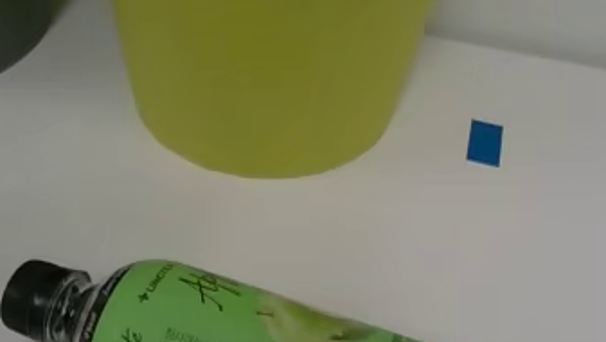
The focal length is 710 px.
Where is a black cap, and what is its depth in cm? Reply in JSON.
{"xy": [29, 294], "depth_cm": 26.7}
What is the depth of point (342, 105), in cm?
34.9
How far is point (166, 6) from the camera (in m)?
0.31
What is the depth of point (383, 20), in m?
0.32
